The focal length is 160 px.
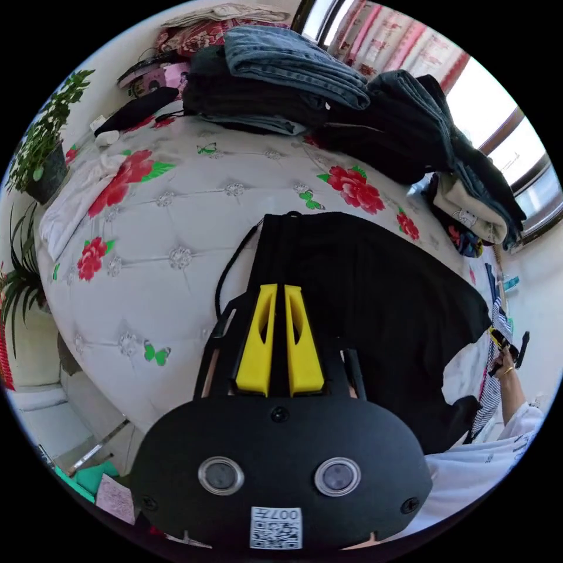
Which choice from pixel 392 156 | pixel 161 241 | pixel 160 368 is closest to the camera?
pixel 160 368

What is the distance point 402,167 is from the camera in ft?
1.40

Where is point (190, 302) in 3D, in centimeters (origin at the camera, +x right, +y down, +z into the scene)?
(-15.3, 2.7, 24.8)

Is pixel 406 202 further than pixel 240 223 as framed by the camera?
Yes

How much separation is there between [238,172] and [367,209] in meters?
0.35

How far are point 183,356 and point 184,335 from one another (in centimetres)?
3.6

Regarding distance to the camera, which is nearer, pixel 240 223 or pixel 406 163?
pixel 240 223

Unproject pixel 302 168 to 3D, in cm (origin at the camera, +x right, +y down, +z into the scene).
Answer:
(5.2, -32.3, 38.5)

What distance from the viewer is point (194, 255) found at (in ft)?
0.88

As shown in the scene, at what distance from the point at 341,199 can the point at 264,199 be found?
20.4cm

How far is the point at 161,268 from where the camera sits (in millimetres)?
249

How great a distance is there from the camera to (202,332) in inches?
9.46

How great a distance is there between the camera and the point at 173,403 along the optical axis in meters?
0.19

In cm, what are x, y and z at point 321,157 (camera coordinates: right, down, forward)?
(12.1, -40.4, 42.1)

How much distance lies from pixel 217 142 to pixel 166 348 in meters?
0.54

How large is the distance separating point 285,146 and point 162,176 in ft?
1.20

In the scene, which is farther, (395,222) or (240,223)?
(395,222)

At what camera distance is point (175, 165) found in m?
0.31

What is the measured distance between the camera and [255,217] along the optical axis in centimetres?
31.2

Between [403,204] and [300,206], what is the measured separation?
1.382 ft

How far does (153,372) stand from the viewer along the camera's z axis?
19.8 cm

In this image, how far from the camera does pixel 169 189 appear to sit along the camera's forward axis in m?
0.29

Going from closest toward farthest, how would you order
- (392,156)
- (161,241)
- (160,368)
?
(160,368)
(161,241)
(392,156)
